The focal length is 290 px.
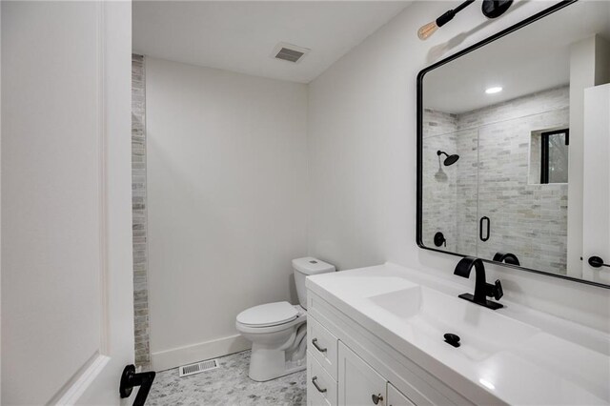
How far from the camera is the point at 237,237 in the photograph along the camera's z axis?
8.38 ft

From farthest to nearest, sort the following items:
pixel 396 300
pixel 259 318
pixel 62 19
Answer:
pixel 259 318 → pixel 396 300 → pixel 62 19

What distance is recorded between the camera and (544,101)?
107 cm

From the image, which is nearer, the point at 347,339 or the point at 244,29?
the point at 347,339

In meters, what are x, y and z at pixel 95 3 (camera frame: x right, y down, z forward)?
(-0.40, -0.38, 0.55)

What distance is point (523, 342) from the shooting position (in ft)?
3.20

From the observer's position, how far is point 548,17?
1050 mm

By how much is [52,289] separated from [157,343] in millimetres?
2234

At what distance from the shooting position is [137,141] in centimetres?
218

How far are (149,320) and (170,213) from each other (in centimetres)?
85

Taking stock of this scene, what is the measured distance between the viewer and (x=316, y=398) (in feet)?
4.98

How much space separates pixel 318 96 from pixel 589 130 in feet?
6.57

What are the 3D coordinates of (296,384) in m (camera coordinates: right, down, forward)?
(-0.06, 1.31, 2.09)

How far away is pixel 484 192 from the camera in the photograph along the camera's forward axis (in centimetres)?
128

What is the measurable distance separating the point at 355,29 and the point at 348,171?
952 mm

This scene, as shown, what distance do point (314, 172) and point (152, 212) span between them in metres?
1.41

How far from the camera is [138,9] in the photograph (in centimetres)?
167

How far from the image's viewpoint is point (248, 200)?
2.59 meters

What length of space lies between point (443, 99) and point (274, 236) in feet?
5.89

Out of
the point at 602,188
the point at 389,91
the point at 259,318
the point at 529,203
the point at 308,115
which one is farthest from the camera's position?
the point at 308,115

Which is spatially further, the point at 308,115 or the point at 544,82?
the point at 308,115

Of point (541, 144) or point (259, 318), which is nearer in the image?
point (541, 144)

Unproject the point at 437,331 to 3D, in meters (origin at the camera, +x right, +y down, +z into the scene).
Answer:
(0.57, 0.55, 1.24)
